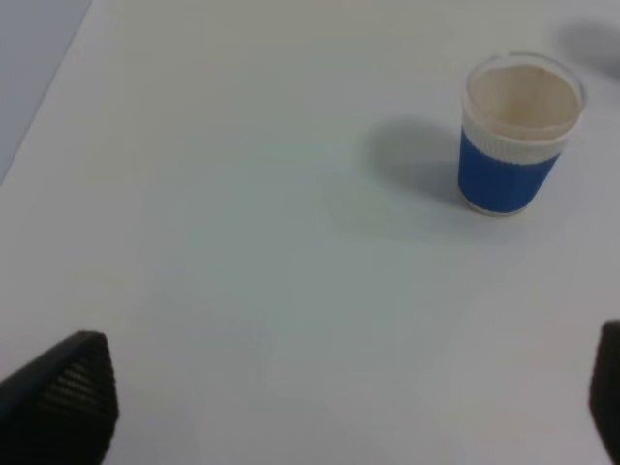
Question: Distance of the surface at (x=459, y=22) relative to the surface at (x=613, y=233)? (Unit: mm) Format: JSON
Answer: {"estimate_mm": 262}

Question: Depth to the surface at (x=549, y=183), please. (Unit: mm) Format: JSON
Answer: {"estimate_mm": 449}

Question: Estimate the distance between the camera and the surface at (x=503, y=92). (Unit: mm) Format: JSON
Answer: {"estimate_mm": 372}

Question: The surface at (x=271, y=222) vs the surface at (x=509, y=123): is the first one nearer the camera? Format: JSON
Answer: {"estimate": false}

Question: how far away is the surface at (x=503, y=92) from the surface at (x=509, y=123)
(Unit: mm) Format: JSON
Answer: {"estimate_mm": 20}

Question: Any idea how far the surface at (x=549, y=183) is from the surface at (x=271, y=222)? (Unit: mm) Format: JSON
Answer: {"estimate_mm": 212}

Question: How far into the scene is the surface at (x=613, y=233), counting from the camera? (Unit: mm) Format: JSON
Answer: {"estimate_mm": 417}

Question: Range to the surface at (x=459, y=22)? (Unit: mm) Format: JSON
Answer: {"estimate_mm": 570}

